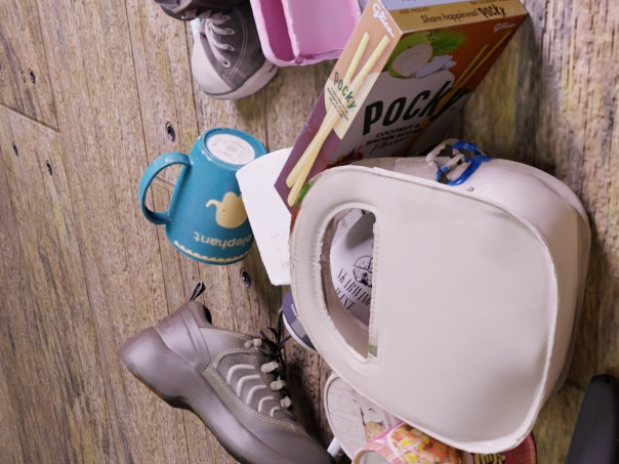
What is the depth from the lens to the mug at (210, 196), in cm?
84.0
